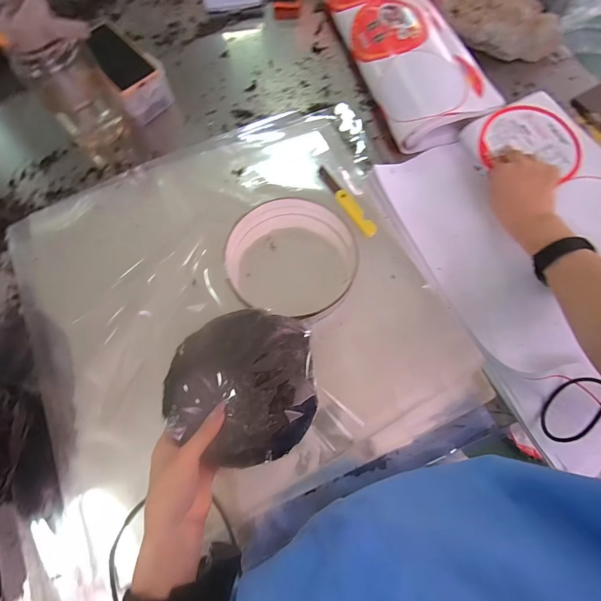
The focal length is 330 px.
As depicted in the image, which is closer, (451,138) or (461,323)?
(461,323)

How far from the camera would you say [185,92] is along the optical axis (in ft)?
2.093

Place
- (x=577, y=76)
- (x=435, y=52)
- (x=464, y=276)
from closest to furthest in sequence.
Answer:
(x=464, y=276)
(x=435, y=52)
(x=577, y=76)

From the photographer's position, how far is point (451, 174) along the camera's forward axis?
0.542 meters

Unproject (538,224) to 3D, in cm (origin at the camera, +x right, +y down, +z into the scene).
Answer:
(32.6, -10.5, 45.3)

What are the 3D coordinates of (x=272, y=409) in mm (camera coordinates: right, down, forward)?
(-32, 124, 378)

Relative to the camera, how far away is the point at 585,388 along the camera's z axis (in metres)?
0.426

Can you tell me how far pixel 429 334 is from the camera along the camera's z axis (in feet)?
1.576

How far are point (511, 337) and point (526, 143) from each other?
1.085 ft

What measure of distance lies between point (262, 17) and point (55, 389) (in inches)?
31.77

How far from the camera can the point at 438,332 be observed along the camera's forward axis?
47.8 cm

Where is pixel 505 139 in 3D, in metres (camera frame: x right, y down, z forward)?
(0.339, -0.267, 0.547)

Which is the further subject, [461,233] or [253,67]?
[253,67]

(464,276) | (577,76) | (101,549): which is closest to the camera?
(101,549)

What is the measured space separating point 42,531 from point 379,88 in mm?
815

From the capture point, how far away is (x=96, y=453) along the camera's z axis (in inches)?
16.61

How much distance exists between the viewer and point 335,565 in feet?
0.738

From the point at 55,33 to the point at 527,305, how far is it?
73.4cm

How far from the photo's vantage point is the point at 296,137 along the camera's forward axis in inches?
22.96

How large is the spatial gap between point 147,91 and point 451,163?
541 millimetres

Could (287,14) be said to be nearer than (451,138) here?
No

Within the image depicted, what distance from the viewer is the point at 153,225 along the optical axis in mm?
511

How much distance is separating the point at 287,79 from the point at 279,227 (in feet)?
1.148
